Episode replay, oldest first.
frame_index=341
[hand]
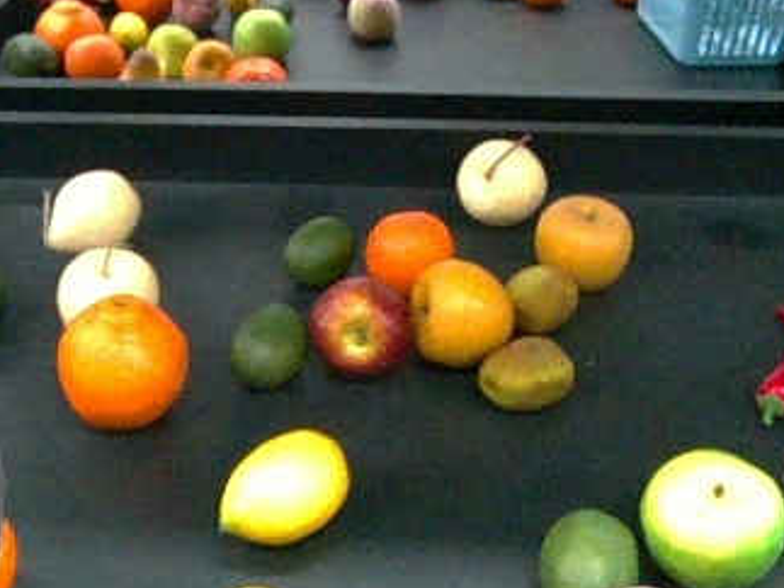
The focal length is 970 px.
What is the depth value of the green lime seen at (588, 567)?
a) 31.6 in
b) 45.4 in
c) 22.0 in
c) 22.0 in
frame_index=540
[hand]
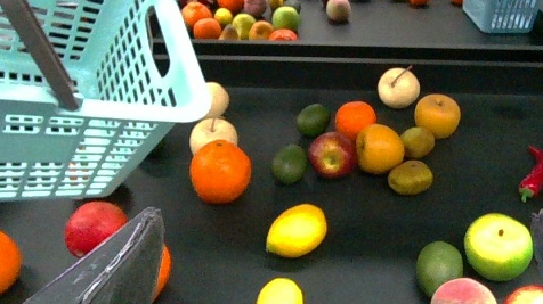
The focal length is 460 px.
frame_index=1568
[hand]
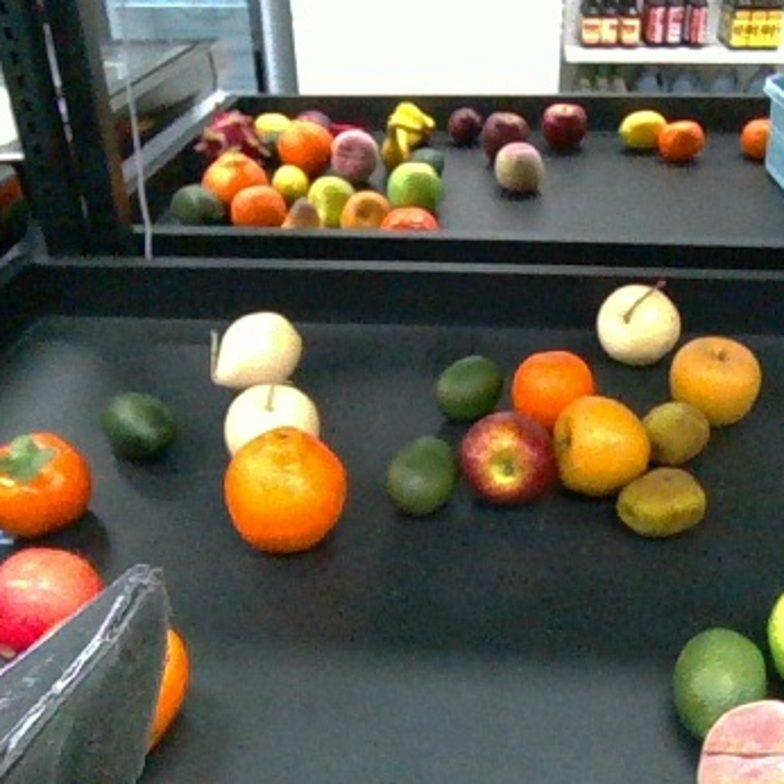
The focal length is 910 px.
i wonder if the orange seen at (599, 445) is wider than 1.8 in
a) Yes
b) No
a) Yes
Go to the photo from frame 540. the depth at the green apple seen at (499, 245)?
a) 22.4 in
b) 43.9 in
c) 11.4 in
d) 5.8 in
a) 22.4 in
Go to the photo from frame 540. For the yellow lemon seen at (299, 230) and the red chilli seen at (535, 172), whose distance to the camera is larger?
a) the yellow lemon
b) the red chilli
b) the red chilli
